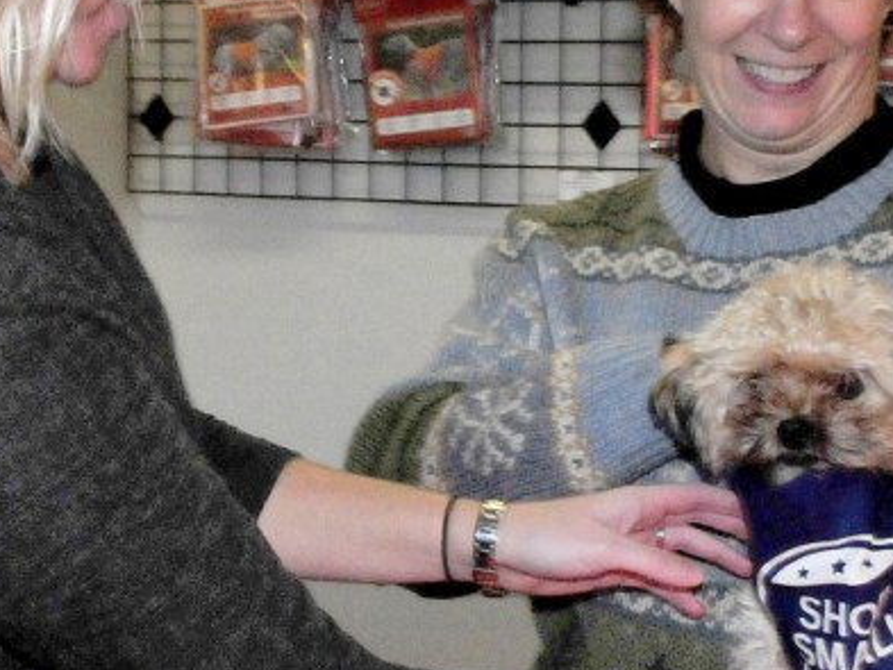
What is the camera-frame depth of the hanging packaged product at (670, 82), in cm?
326.8
